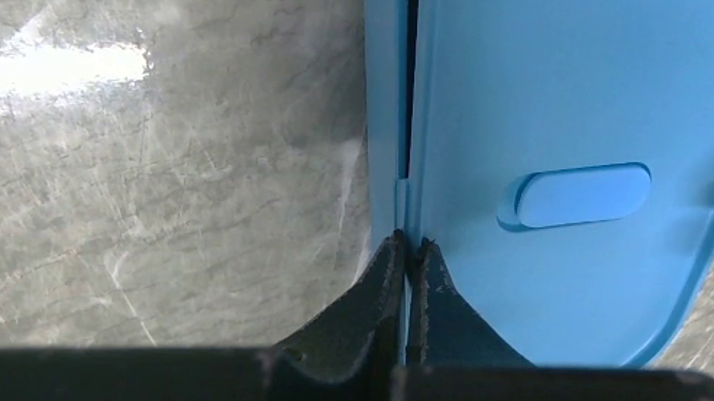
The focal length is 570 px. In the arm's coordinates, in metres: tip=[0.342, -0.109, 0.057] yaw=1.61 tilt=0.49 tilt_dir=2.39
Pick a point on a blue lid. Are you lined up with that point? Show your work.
Blue lid: pixel (593, 29)
Where the gripper would land: (387, 199)
Offset right in the image: about 0.041 m
Offset up in the image: about 0.056 m
Image right, in the arm's axes = (cos(yaw), sin(yaw)) = (cos(1.61), sin(1.61)) = (-0.039, 0.999)
Image up, in the arm's axes = (-sin(yaw), cos(yaw)) = (-0.999, -0.039)
Move = offset right * image right + offset up * image up = 0.041 * (-0.039, 0.999) + 0.056 * (-0.999, -0.039) = (-0.058, 0.039) m
New position = tip + move = (0.342, -0.109) + (-0.058, 0.039) = (0.284, -0.070) m
Distance to move = sqrt((-0.058)^2 + 0.039^2) = 0.070 m
Lined up (within 0.02 m)? 0.070 >= 0.02, so no
